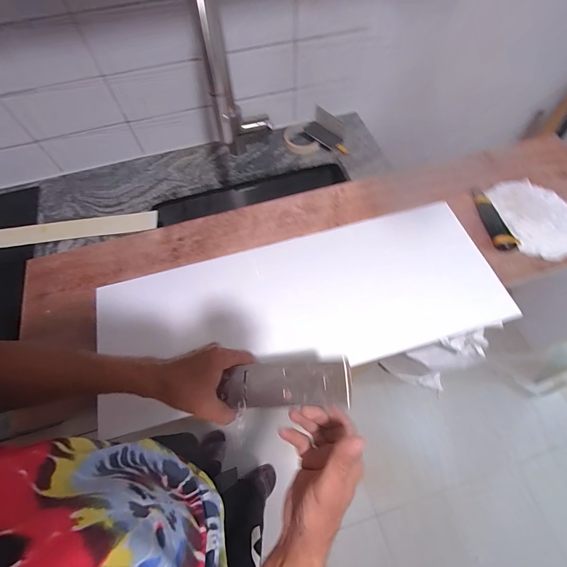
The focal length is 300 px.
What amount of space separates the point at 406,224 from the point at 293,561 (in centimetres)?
56.0

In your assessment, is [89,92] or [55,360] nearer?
[55,360]

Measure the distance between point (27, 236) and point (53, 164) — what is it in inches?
7.08

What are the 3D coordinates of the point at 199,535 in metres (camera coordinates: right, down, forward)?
(-0.112, 0.337, 0.399)

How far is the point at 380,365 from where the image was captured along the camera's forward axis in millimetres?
1150

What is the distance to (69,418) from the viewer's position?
1.605 ft

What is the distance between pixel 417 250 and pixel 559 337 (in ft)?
3.27

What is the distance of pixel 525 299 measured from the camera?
3.911ft

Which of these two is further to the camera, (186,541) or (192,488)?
(192,488)

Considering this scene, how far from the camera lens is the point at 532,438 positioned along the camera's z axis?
127.9cm

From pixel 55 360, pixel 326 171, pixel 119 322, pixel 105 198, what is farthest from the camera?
pixel 326 171

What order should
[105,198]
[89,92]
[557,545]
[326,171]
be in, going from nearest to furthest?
[89,92] → [105,198] → [326,171] → [557,545]

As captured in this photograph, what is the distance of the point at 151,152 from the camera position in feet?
2.44

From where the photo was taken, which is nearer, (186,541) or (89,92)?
(186,541)

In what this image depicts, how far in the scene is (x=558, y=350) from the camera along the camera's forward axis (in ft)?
3.83

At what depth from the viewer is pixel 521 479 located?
49.63 inches

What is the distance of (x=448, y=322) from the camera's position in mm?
520

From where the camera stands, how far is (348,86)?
0.75m

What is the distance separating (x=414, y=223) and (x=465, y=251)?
0.366 ft

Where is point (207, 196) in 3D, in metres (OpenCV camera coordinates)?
(-0.202, -0.230, 0.790)

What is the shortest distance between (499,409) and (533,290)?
573mm

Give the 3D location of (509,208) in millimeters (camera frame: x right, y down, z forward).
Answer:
(471, -156, 621)

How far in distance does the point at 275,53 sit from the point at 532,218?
2.104ft
